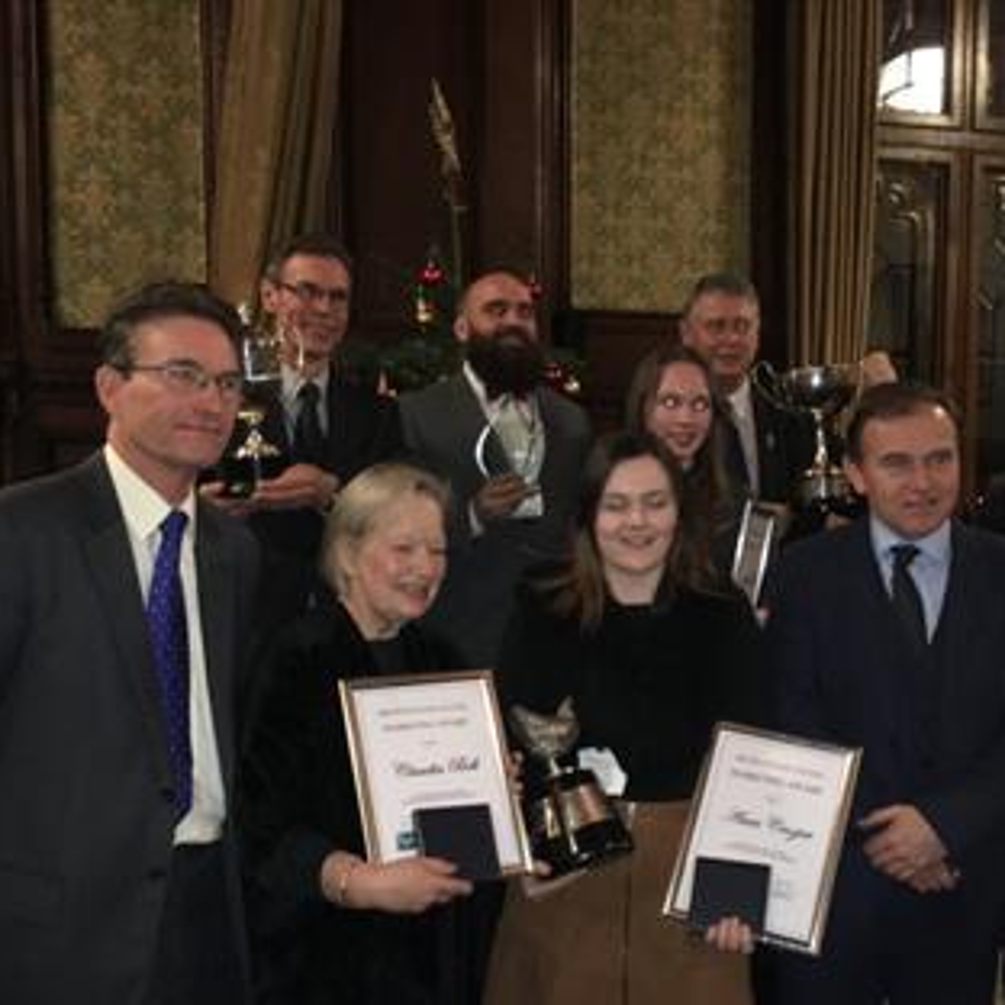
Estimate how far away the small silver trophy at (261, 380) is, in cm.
288.7
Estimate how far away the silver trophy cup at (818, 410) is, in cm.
362.3
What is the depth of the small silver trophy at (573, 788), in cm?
225.6
